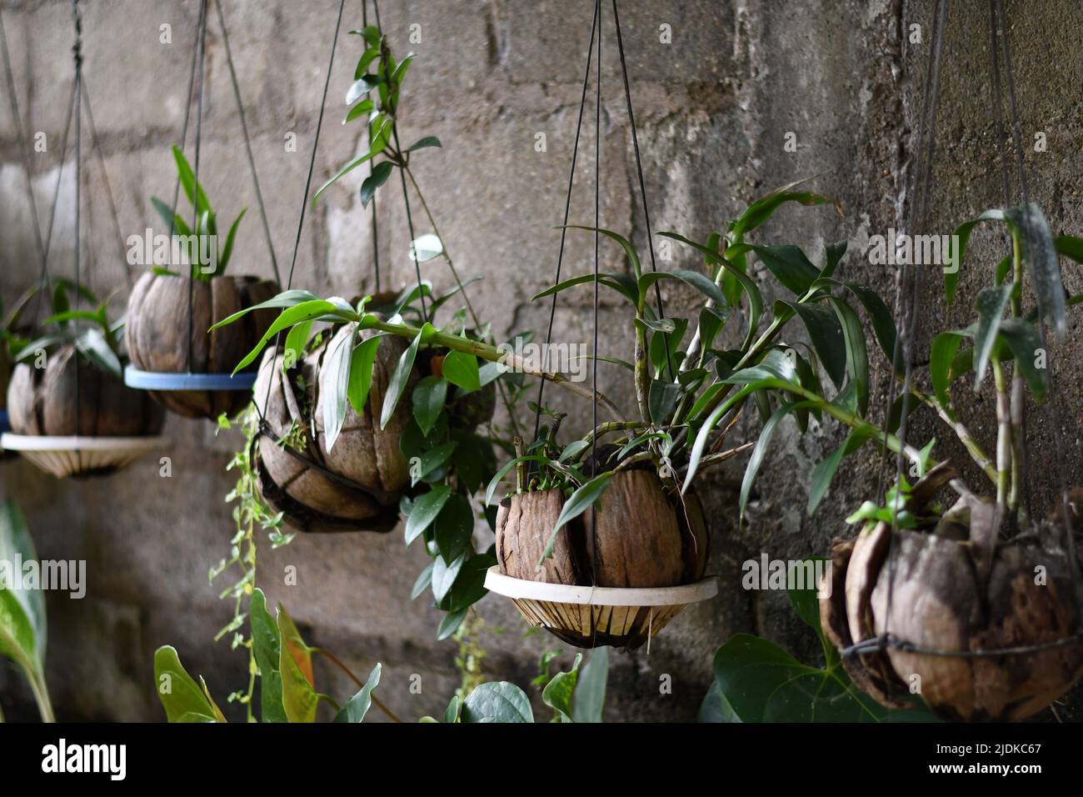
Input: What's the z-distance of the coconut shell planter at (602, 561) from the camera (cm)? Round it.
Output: 114 centimetres
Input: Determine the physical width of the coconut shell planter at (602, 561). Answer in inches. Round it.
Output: 7 inches
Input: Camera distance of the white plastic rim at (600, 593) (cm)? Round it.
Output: 114 centimetres
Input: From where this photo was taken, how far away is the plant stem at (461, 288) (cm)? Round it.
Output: 135 centimetres
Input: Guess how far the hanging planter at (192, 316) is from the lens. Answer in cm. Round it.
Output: 141 centimetres
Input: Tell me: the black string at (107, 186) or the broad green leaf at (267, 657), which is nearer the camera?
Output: the broad green leaf
